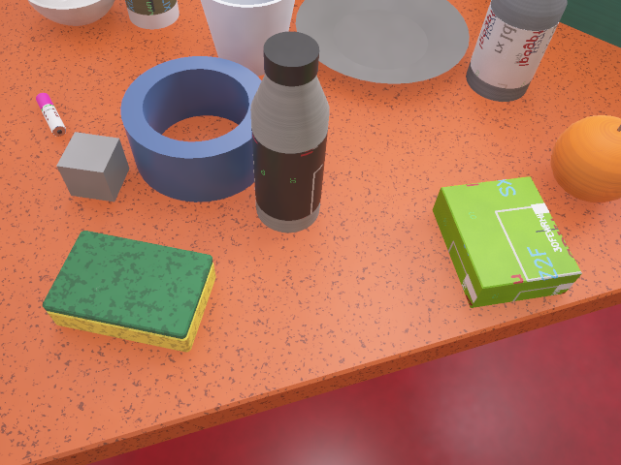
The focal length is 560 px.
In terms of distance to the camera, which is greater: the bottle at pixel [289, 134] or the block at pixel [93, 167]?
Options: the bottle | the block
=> the block
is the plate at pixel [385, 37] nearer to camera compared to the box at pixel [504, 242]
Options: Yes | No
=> No
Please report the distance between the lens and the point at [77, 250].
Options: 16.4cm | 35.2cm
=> 35.2cm
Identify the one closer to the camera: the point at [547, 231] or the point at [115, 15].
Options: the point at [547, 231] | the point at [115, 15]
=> the point at [547, 231]
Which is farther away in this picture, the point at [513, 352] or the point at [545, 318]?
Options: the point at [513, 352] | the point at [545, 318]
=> the point at [513, 352]
